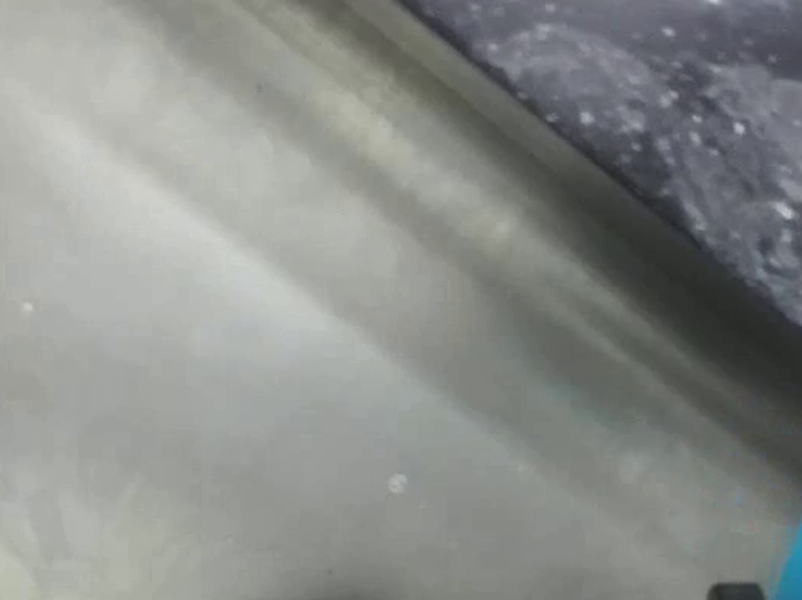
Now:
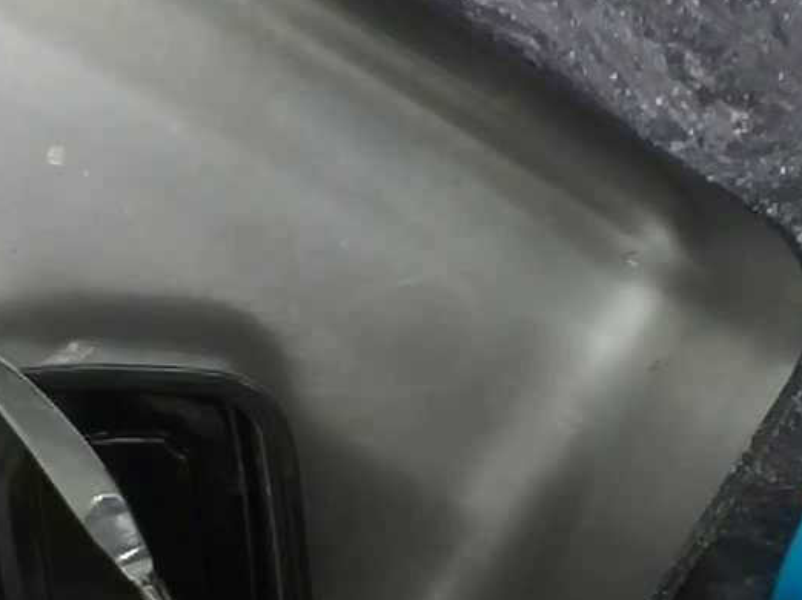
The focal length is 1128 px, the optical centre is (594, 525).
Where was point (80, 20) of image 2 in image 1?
[455, 356]
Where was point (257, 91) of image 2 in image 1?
[613, 441]
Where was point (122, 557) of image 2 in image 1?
out of view
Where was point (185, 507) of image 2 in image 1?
out of view
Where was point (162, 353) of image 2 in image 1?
out of view
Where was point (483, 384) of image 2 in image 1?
out of view
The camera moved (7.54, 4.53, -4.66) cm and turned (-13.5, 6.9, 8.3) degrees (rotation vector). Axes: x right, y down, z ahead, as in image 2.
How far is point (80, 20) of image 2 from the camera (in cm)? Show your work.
In image 1: (455, 356)
Lens distortion: small
Corrected for the turn = (455, 356) rotated by (13.5, -6.9, -8.3) degrees = (255, 96)
Shift in x = 255 − 80 = 175 px
Pixels from centre = 255 − 594 = -339 px
Depth = (focal length × move right − pixels from centre × move ahead) / shift = (1128 × 7.54 − (-339) × (-4.66)) / 175 = (8505.12 − 1579.74) / 175 = 6925.38 / 175 = 39.6 cm
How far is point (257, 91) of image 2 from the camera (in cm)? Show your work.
In image 1: (613, 441)
Lens distortion: small
Corrected for the turn = (613, 441) rotated by (13.5, -6.9, -8.3) degrees = (441, 171)
Shift in x = 441 − 257 = 184 px
Pixels from centre = 441 − 594 = -153 px
Depth = (focal length × move right − pixels from centre × move ahead) / shift = (1128 × 7.54 − (-153) × (-4.66)) / 184 = (8505.12 − 712.98) / 184 = 7792.14 / 184 = 42.3 cm
